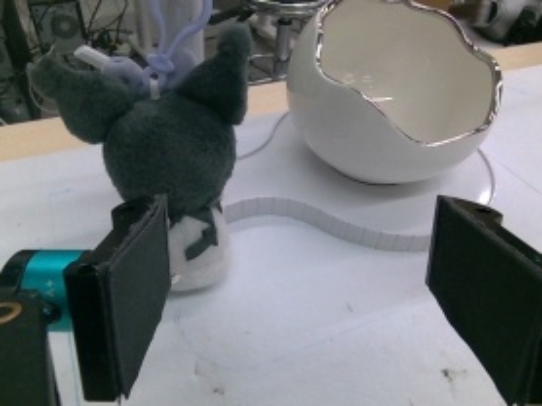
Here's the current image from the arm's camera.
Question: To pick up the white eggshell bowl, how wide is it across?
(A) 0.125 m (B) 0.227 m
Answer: (A)

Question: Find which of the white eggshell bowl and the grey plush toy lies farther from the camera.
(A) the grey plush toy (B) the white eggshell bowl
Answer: (B)

